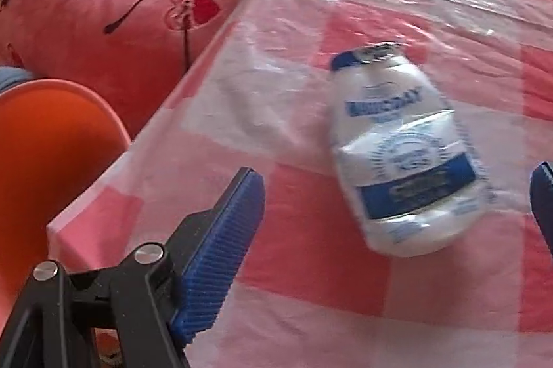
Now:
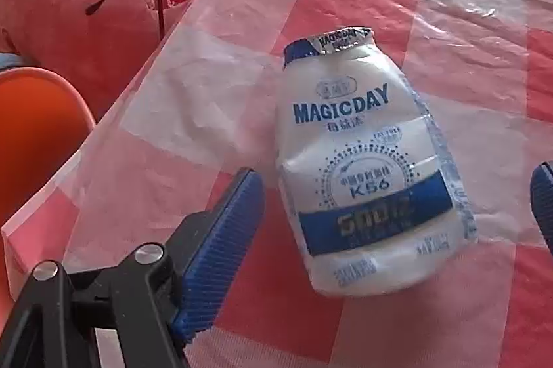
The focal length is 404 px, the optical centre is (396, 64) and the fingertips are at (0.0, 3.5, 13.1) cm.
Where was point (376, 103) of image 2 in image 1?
[410, 102]
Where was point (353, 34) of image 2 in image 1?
[387, 47]
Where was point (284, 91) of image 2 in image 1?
[335, 92]
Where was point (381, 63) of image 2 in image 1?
[412, 71]
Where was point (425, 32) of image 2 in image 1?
[438, 48]
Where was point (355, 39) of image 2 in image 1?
[390, 52]
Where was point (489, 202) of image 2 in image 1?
[500, 182]
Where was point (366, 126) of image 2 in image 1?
[405, 119]
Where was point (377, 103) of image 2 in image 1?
[412, 101]
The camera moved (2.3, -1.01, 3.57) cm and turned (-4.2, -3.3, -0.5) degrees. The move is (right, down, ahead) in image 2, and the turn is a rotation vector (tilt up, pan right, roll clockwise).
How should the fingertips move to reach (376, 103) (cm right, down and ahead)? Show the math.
Match in image 1: (410, 102)
Lens distortion: small
With the camera's turn undone = (410, 102) rotated by (4.2, 3.3, 0.5) degrees = (433, 73)
Parallax in x = 433 - 376 = 57 px
Pixels from centre = 433 - 396 = 37 px
Depth = (focal length · move right - pixels from centre · move ahead) / parallax = (404 · 2.3 - 37 · 3.57) / 57 = (929.2 - 132.09) / 57 = 797.11 / 57 = 14.0 cm
Right of the camera = (x - centre x) · depth / focal length = (376 - 396) · 14.0 / 404 = -0.7 cm
Down from the camera = (y - centre y) · depth / focal length = (103 - 64) · 14.0 / 404 = 1.4 cm
From the fingertips = (right, down, depth) - fingertips = (-0.7, 1.4, 14.0) - (0.0, 3.5, 13.1) = (-0.7, -2.1, 0.9) cm
Would the fingertips close on that exact spot? maybe
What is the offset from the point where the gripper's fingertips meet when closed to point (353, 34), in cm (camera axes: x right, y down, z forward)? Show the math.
Match in image 1: (387, 47)
Lens distortion: small
With the camera's turn undone = (387, 47) rotated by (4.2, 3.3, 0.5) degrees = (411, 17)
Parallax in x = 411 - 353 = 58 px
Pixels from centre = 411 - 396 = 15 px
Depth = (focal length · move right - pixels from centre · move ahead) / parallax = (404 · 2.3 - 15 · 3.57) / 58 = (929.2 - 53.55) / 58 = 875.65 / 58 = 15.1 cm
Right of the camera = (x - centre x) · depth / focal length = (353 - 396) · 15.1 / 404 = -1.6 cm
Down from the camera = (y - centre y) · depth / focal length = (34 - 64) · 15.1 / 404 = -1.1 cm
From the fingertips = (right, down, depth) - fingertips = (-1.6, -1.1, 15.1) - (0.0, 3.5, 13.1) = (-1.6, -4.6, 2.0) cm
Would the fingertips close on that exact spot? no
